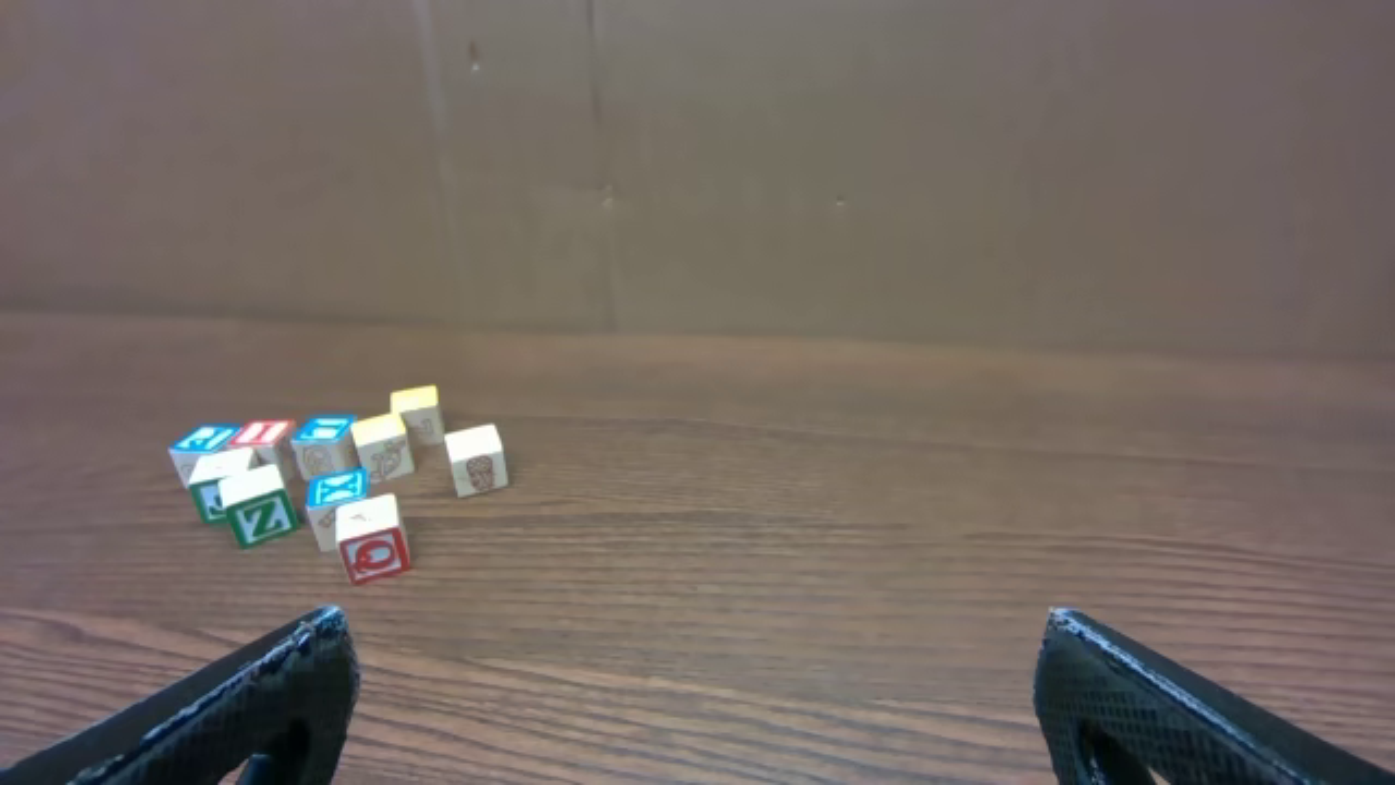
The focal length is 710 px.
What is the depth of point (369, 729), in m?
0.29
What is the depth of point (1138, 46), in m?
0.49
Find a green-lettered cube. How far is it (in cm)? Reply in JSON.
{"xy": [258, 511], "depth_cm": 38.7}
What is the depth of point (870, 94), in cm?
52.8
